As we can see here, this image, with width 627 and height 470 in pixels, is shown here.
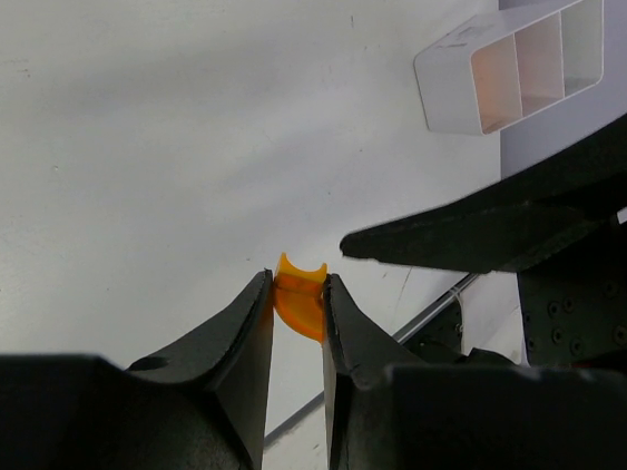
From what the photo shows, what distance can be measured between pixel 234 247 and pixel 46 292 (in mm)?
142

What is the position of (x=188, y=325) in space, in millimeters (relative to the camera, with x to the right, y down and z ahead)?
(-104, 75, 364)

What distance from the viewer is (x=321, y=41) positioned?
38.4 centimetres

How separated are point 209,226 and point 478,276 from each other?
0.450 metres

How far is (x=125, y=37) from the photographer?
0.284 metres

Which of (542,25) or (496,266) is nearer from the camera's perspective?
(496,266)

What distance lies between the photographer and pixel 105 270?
1.017 ft

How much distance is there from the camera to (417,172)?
0.514 metres

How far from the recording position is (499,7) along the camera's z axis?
58.3cm

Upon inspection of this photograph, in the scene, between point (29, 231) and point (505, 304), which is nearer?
point (29, 231)

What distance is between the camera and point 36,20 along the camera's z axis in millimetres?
251

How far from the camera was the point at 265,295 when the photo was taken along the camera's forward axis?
0.118 m

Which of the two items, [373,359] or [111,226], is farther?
[111,226]

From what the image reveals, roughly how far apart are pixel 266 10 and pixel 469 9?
0.294m

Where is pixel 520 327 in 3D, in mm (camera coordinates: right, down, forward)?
(381, 171, 798)

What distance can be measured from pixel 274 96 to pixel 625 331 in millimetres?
305

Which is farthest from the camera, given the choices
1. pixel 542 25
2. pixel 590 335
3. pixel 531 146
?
pixel 531 146

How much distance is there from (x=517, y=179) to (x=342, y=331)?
0.271 feet

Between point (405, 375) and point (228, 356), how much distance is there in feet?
0.166

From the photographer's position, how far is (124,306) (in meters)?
0.324

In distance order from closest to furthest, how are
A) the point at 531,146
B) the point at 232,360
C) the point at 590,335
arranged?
1. the point at 232,360
2. the point at 590,335
3. the point at 531,146

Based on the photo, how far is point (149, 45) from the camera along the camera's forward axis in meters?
0.294

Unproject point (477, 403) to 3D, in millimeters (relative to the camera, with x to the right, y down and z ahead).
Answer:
(12, 12, 32)
